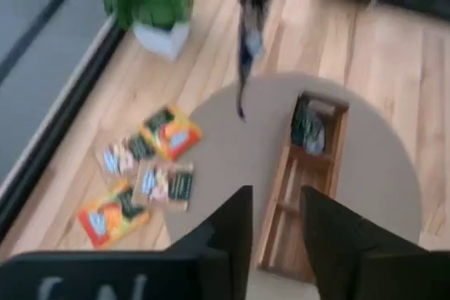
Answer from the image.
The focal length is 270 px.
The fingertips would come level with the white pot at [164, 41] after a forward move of 34.0 centimeters.
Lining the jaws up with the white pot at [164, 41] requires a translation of 14.5 centimeters to the left and 7.5 centimeters up.
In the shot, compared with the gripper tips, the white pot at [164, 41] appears higher.
